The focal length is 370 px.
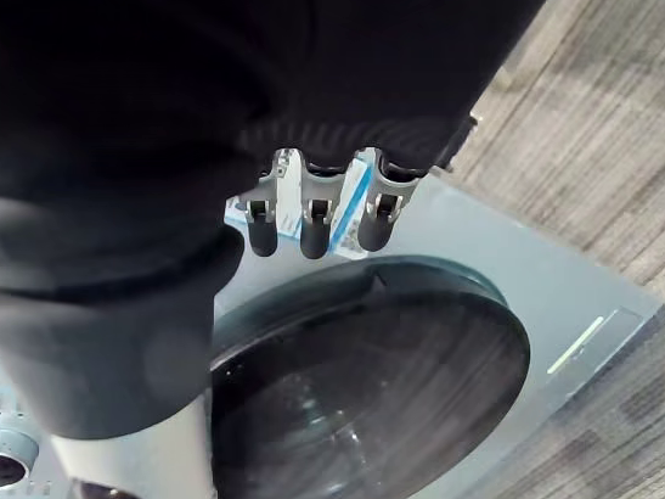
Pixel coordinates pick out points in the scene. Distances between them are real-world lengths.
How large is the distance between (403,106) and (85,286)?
66 millimetres

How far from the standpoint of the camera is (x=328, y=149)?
82mm

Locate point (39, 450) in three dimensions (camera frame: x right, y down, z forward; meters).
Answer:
(-0.214, 0.146, 0.246)

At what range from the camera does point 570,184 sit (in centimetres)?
55.7

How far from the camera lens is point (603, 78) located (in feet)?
1.80

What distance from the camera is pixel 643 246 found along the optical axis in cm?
52.3

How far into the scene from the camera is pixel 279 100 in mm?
64

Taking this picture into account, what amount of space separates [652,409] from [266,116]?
748 millimetres

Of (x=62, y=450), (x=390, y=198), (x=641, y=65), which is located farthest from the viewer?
(x=641, y=65)

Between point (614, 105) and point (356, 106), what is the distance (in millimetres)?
630

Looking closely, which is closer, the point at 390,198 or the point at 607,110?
the point at 390,198

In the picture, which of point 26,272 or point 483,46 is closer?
point 26,272

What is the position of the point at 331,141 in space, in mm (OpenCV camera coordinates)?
(0, -23, 80)

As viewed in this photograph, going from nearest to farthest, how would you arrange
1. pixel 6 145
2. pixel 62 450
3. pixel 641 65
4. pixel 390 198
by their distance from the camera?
pixel 6 145
pixel 62 450
pixel 390 198
pixel 641 65

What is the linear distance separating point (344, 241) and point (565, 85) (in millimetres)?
505

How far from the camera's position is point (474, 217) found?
0.982ft

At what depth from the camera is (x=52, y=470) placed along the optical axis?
0.840 ft

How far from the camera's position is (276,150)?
0.249ft

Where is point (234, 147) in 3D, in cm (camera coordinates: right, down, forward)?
(-1.6, -1.6, 6.1)

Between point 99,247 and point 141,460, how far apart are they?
0.04 meters

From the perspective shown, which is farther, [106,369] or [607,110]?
[607,110]

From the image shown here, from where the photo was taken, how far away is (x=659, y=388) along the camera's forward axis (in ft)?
1.83
